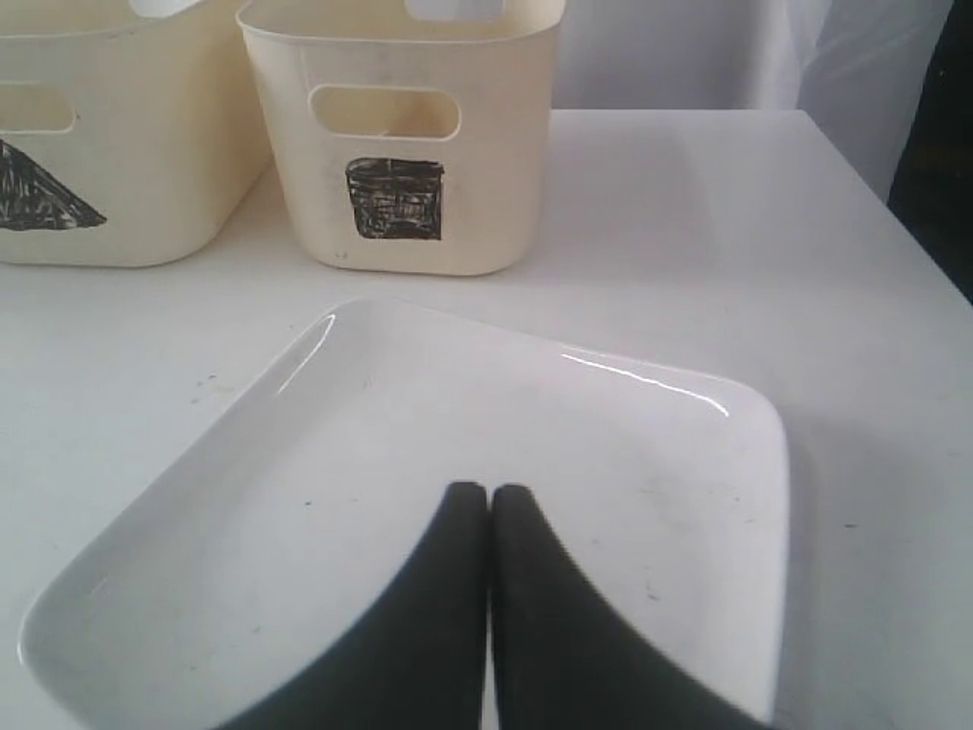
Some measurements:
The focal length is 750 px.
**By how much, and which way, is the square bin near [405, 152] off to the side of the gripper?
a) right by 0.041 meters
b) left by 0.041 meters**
b

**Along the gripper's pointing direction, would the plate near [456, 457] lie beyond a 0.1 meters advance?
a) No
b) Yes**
b

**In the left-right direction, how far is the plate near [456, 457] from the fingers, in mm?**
Left by 12 millimeters

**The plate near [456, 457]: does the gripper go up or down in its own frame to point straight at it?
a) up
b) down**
b

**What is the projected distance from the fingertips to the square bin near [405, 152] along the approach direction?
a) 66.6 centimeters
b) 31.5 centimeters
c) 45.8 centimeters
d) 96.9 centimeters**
b

